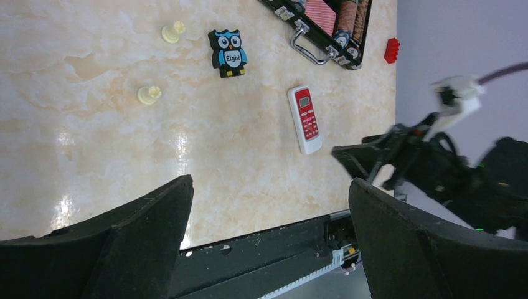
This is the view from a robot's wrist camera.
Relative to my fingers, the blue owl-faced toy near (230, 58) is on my left.
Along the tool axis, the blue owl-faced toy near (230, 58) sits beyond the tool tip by 11.5 inches.
